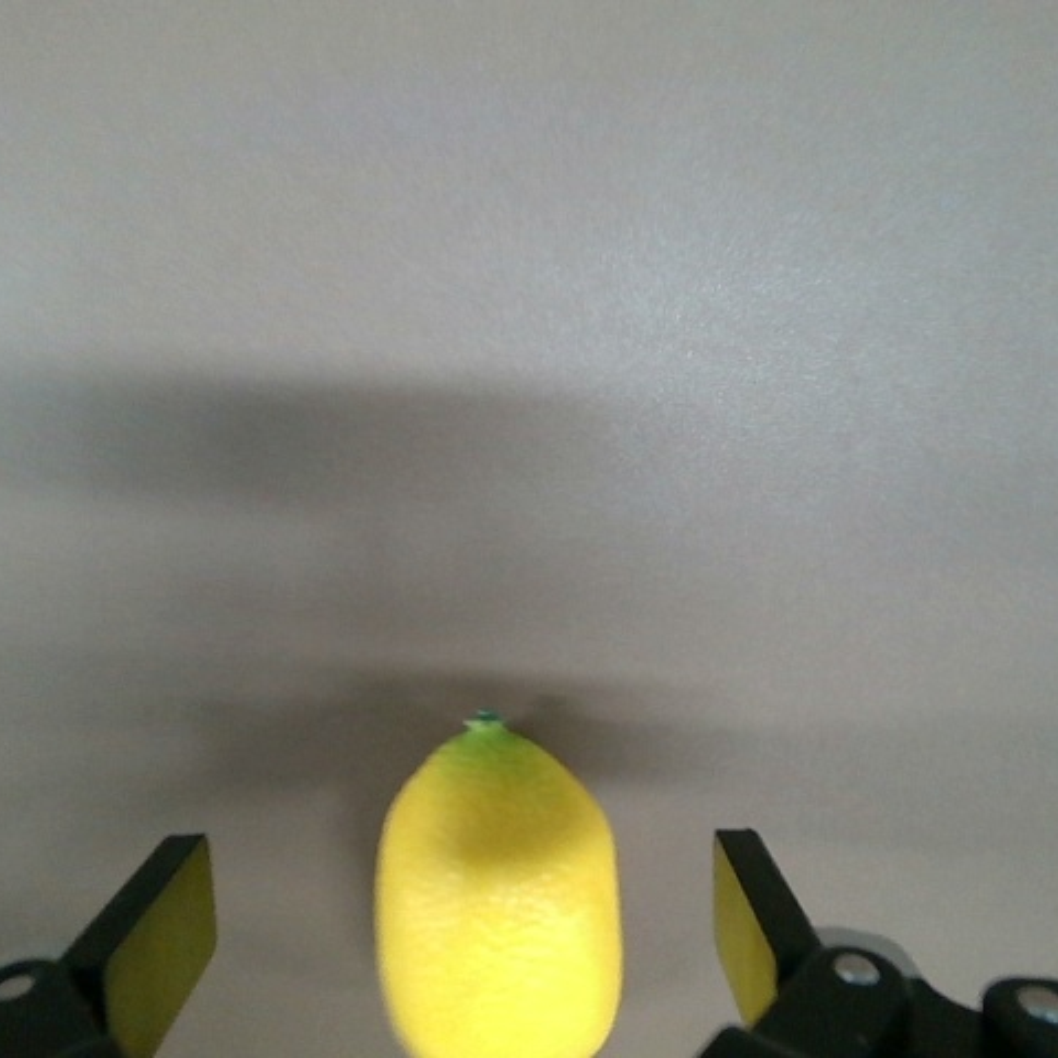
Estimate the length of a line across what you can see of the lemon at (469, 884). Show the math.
Physical size ≈ 5.7 cm
Endpoints: (375, 884), (618, 884)
Size in pixels = 618 − 375 = 243 px
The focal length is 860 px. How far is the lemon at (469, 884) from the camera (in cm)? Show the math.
Depth = focal length × physical size / size in pixels = 860 × 5.7 / 243 = 20.2 cm
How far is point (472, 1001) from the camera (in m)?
0.18
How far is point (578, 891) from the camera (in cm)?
18.9
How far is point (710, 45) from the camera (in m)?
0.20
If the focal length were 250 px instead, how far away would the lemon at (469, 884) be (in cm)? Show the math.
Depth = focal length × physical size / size in pixels = 250 × 5.7 / 243 = 5.9 cm
